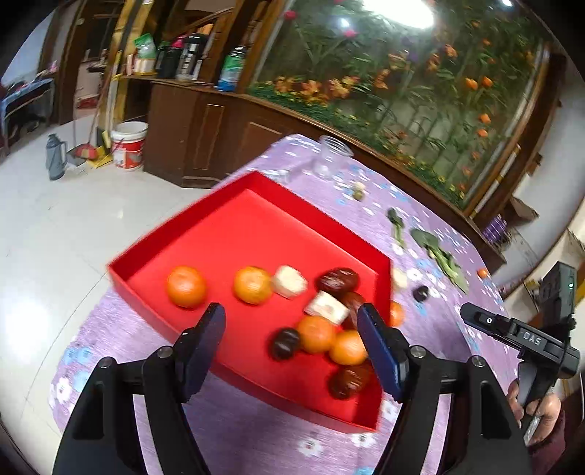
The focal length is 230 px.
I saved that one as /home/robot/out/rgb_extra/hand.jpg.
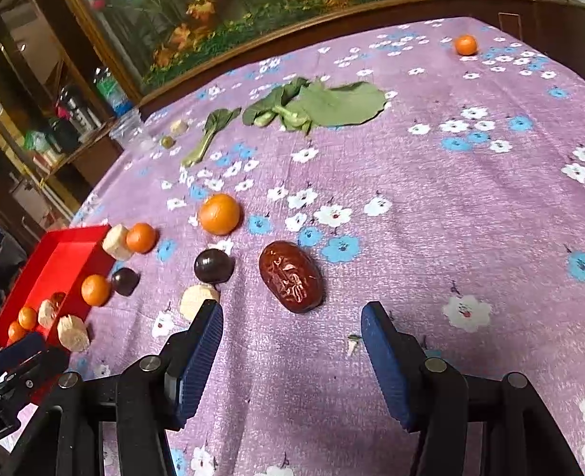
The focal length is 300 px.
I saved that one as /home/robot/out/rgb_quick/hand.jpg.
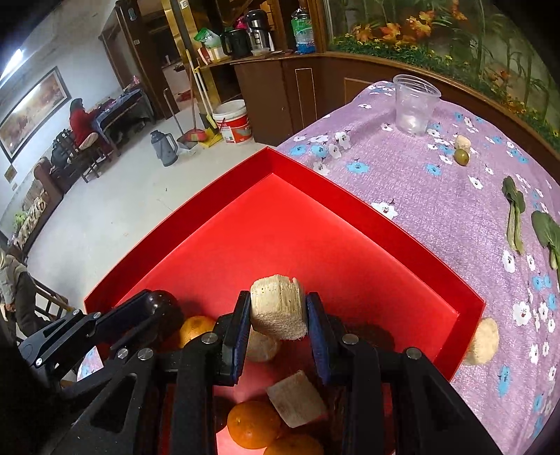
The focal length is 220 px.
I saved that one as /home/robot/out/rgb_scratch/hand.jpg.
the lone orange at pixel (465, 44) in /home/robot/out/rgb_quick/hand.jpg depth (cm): 30.5
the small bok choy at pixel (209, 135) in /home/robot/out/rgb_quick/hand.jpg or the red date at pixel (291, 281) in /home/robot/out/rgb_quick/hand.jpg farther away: small bok choy
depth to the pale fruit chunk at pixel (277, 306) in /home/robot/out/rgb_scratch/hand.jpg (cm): 10.2
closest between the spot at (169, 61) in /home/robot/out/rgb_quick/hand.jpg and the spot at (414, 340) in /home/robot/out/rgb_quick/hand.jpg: spot at (414, 340) in /home/robot/out/rgb_quick/hand.jpg
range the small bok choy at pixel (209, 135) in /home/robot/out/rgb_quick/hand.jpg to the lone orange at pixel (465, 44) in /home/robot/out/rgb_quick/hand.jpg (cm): 41.4
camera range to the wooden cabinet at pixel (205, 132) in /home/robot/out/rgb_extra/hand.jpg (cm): 126.1
